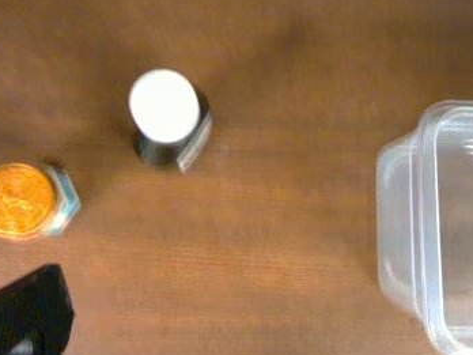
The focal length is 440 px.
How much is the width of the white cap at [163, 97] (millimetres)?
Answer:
about 29 mm
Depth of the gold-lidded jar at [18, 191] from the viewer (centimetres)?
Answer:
about 23.9 cm
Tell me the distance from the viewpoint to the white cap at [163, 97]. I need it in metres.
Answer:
about 0.203 m
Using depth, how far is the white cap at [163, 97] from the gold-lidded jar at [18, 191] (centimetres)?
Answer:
about 10.8 cm
